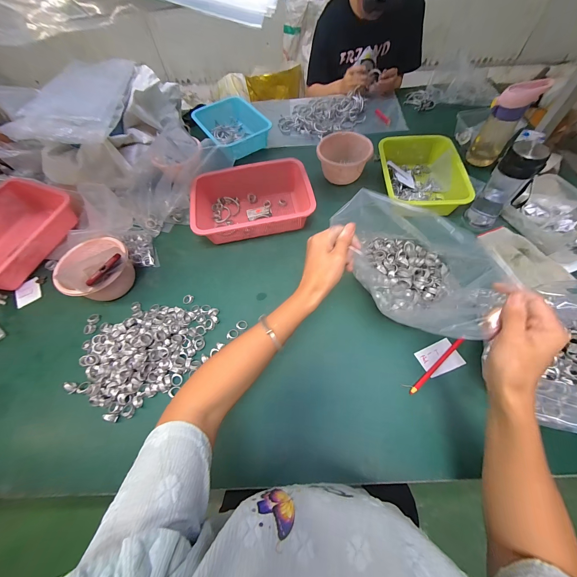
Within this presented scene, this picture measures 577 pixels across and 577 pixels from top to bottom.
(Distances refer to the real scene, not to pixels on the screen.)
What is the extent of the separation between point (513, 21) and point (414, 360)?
232.0 centimetres

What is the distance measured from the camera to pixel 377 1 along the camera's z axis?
73.7 centimetres

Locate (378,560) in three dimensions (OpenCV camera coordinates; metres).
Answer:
(0.074, 0.222, 0.205)

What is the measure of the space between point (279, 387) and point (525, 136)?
838 millimetres

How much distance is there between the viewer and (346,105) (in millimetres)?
904

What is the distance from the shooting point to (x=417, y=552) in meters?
0.216

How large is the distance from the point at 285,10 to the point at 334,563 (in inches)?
77.54

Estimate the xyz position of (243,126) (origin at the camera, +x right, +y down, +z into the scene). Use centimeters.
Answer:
(-16.6, -59.4, 92.3)

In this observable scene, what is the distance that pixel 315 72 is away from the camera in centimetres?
107.6

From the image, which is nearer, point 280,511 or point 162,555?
point 162,555

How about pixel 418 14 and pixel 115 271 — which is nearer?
pixel 115 271

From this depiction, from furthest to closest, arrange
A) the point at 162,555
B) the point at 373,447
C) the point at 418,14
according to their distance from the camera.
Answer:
the point at 418,14 > the point at 373,447 > the point at 162,555

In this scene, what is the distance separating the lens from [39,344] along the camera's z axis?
55.2 cm

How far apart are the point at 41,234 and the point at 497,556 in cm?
104.8

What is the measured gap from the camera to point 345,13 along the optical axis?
92.2 cm

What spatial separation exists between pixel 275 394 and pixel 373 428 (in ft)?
0.586

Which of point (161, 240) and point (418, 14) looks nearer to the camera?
point (161, 240)

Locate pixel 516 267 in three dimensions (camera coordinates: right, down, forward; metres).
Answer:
(0.496, -0.046, 0.547)

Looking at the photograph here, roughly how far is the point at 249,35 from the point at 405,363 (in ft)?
6.364

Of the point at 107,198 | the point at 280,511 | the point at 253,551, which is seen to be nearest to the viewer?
the point at 253,551

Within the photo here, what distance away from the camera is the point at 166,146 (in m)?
0.688

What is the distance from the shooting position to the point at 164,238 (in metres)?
0.684

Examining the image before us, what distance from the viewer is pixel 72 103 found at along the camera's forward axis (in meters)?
0.718
